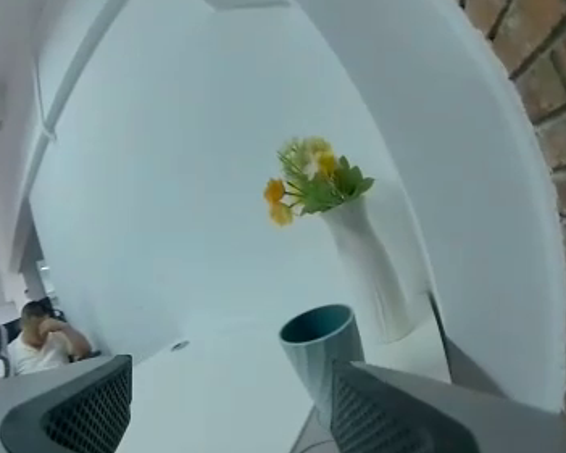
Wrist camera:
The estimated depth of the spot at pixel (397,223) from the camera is 0.478 m.
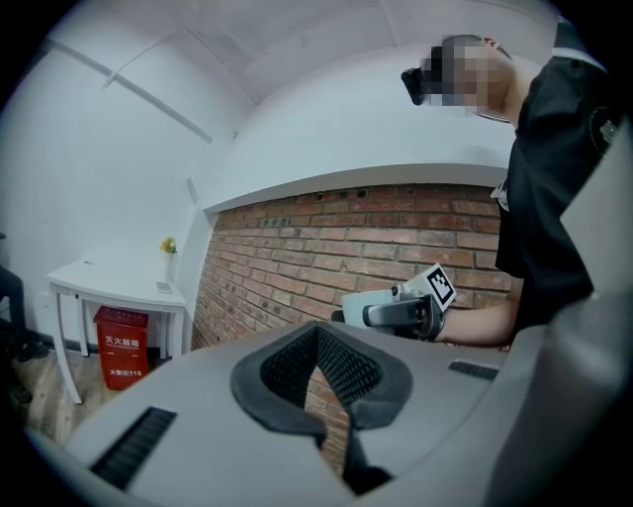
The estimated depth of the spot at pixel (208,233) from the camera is 1.089 m.
